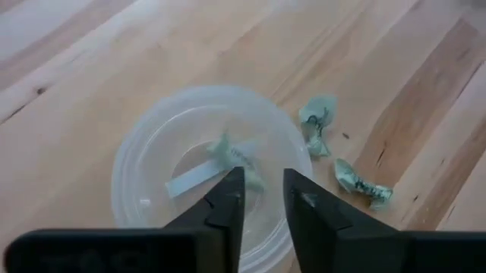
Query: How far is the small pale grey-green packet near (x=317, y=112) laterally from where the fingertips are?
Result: right by 4.9 cm
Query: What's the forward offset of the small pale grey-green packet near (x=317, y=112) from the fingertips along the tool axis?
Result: 10.0 cm
